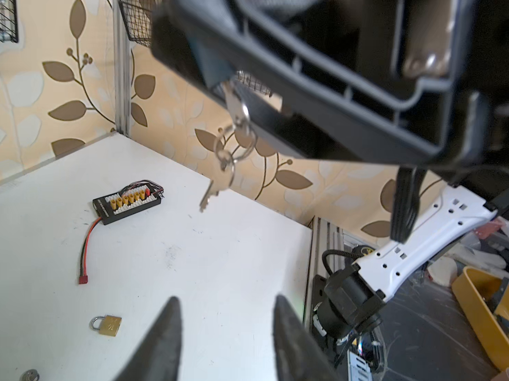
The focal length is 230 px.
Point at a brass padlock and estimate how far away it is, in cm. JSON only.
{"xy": [109, 327], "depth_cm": 36.0}
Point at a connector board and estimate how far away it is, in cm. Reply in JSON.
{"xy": [118, 205], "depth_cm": 53.4}
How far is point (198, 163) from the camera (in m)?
0.810
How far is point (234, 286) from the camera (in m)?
0.474
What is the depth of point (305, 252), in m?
0.597
